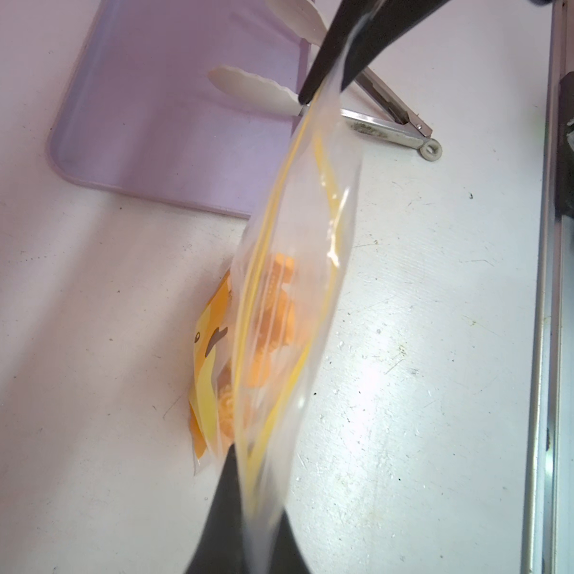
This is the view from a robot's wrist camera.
Centering the claw on the lilac tray located at <151, 136> means moving it 8.7 cm to the left and 6.6 cm up.
The approach-axis offset between the TCP and the lilac tray located at <151, 136> is 27.0 cm.
